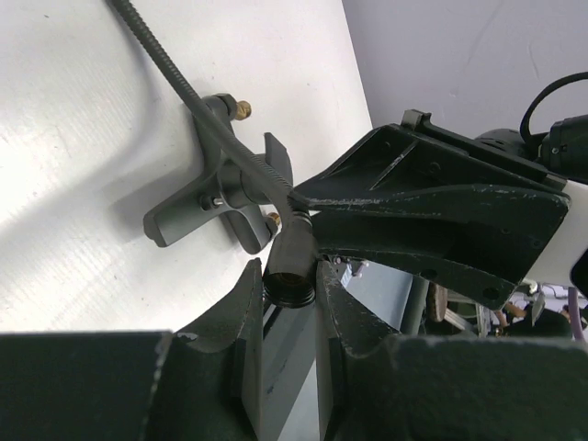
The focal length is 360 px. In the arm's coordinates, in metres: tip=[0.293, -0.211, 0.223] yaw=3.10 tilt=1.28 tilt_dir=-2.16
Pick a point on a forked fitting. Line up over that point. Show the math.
Forked fitting: at (220, 189)
Where the gripper would land: (44, 261)
Gap right in the picture ≈ 0.130 m
Gap up in the picture ≈ 0.065 m
Picture right, in the arm's axes = (cos(yaw), sin(yaw)) = (cos(3.10), sin(3.10)) = (-0.999, 0.042)
Picture up, in the arm's axes = (-sin(yaw), cos(yaw)) = (-0.042, -0.999)
Move = gap right × picture right + gap up × picture up = 0.130 × (-0.999, 0.042) + 0.065 × (-0.042, -0.999) = (-0.133, -0.059) m
Target = tip + move = (0.293, -0.211) + (-0.133, -0.059) = (0.160, -0.270) m
Length of the move = √((-0.133)² + (-0.059)²) = 0.145 m
Already lined up (within 0.02 m)? 0.145 ≥ 0.02, so no
